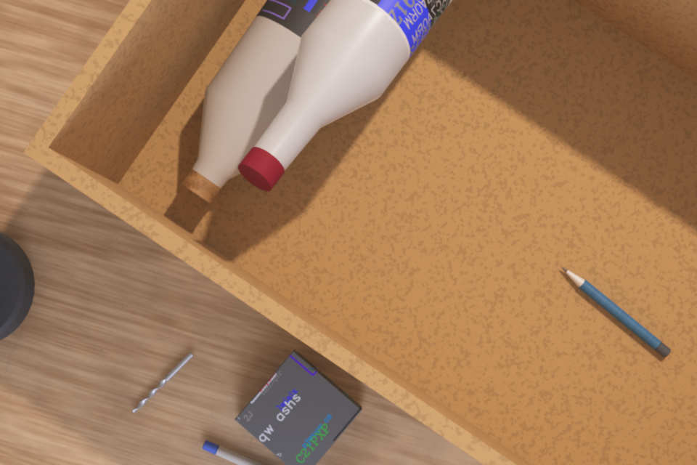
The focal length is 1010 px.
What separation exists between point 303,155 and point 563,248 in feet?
0.823

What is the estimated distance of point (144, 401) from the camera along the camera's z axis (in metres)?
0.907

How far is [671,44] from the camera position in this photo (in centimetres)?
89.2

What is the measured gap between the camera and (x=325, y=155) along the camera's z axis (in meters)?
0.924

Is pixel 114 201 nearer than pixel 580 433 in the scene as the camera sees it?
Yes

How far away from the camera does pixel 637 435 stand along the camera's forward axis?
907mm

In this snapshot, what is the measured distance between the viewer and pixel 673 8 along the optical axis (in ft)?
2.717

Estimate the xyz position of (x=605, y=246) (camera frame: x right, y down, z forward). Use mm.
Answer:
(234, 13, 919)

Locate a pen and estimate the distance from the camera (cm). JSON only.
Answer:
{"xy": [619, 314], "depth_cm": 90.5}

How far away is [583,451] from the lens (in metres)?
0.906

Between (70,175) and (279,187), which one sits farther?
(279,187)

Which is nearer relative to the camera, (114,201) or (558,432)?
(114,201)

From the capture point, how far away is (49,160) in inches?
27.75

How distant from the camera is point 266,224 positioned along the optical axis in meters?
0.920

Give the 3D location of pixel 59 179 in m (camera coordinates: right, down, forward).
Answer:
(-0.264, -0.048, 0.925)

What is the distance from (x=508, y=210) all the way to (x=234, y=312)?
265 millimetres

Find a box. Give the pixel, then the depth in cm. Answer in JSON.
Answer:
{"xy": [298, 412], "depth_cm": 88.2}

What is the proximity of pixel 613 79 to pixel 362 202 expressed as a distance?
10.12 inches

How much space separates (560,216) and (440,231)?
0.110 m
